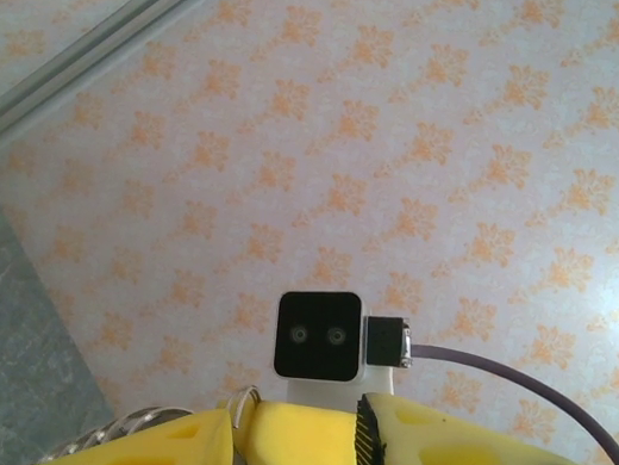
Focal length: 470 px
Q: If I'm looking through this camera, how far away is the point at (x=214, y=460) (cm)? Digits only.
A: 7.4
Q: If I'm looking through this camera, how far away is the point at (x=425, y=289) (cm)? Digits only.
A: 58.7
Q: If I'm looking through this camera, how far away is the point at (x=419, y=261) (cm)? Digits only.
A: 58.8
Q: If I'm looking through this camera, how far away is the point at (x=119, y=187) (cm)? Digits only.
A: 63.9
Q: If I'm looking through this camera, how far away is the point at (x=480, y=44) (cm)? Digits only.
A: 57.1
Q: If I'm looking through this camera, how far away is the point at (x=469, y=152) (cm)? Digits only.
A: 57.6
